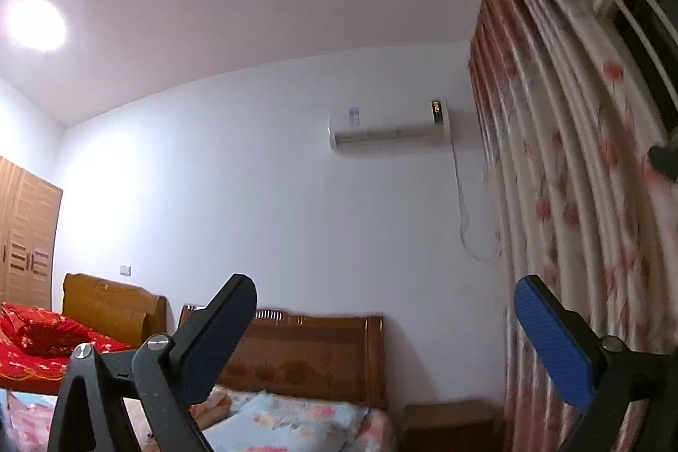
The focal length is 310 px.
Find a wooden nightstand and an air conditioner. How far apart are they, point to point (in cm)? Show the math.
Wooden nightstand: at (452, 443), depth ≈ 117.8 cm
Air conditioner: at (421, 121), depth ≈ 211.4 cm
Gap across the image ≈ 176.6 cm
Depth gap = 211.4 - 117.8 = 93.6 cm
Total distance = √(gap across the image² + depth gap²) = √(176.6² + 93.6²) = 199.9 cm
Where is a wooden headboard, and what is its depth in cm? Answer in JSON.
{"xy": [288, 353], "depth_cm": 165.9}
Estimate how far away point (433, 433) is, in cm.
121.9
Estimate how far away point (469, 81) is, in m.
2.36
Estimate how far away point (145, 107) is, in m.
2.63
